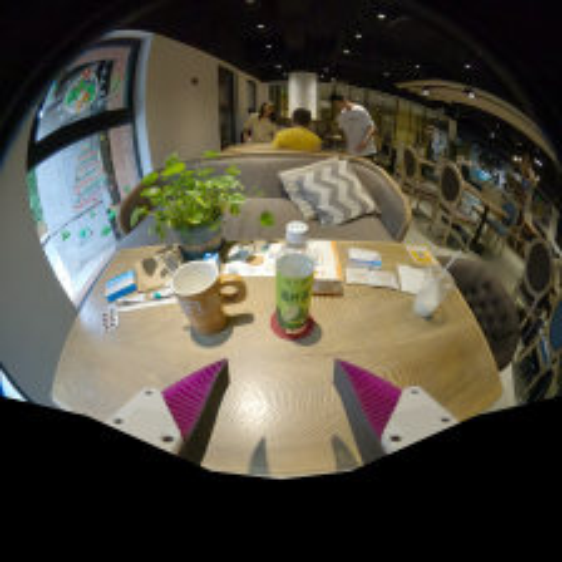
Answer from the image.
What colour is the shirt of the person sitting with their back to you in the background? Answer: Yellow
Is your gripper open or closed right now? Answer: Open
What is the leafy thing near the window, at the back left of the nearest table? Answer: A potted plant
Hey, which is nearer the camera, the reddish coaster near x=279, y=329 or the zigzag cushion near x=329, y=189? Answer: The reddish coaster
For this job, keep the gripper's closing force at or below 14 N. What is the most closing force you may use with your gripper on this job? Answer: I may use a closing force of at most 14 N.
